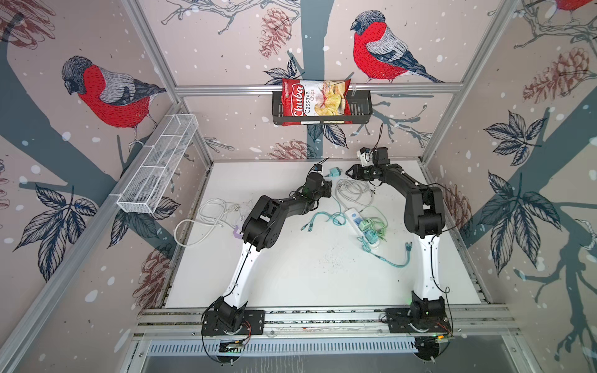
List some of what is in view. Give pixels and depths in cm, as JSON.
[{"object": "white wire mesh shelf", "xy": [159, 161], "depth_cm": 81.1}, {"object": "red cassava chips bag", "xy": [300, 97], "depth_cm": 90.8}]
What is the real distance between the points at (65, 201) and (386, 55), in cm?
110.9
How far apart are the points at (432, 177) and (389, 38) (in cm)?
73.7
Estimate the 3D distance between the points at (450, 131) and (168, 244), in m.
1.374
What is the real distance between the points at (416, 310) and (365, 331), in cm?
18.4
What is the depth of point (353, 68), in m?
0.931
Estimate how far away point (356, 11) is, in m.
0.799
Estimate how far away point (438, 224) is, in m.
0.636
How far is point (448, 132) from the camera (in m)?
1.110
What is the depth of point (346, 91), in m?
0.914
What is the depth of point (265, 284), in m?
0.864
